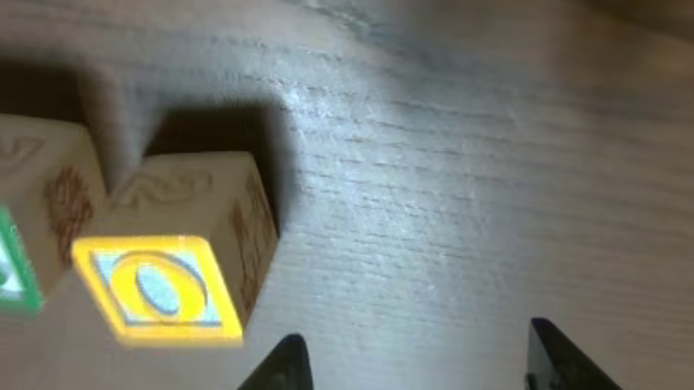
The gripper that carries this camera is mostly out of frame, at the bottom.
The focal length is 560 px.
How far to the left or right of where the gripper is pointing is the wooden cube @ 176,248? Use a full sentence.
To line the gripper up with the wooden cube @ 176,248, it needs to move 43 millimeters to the left.

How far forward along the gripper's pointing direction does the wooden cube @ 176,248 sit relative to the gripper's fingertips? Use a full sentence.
The approach depth from the fingertips to the wooden cube @ 176,248 is about 17 millimeters.

